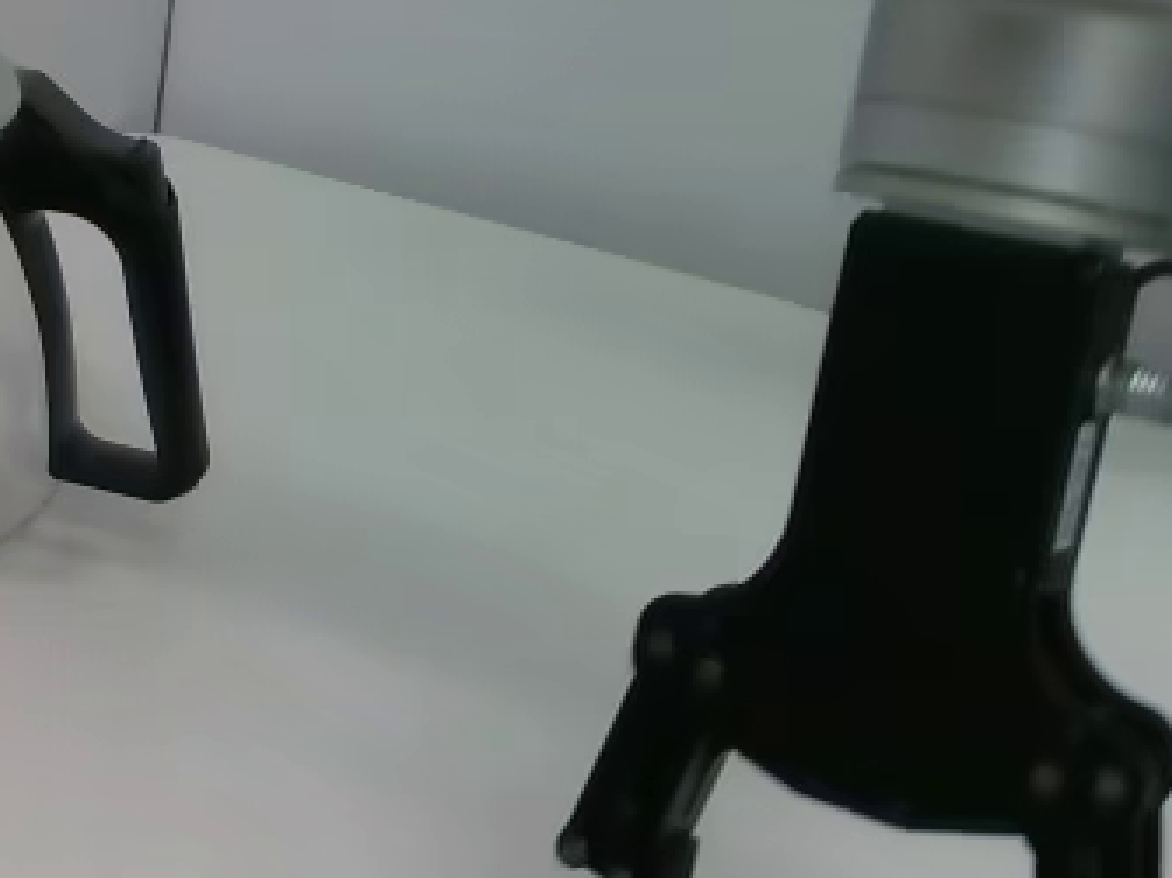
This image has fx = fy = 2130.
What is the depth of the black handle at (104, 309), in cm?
54.3
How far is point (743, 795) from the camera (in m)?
0.510
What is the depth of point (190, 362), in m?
0.540
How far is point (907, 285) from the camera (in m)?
0.315
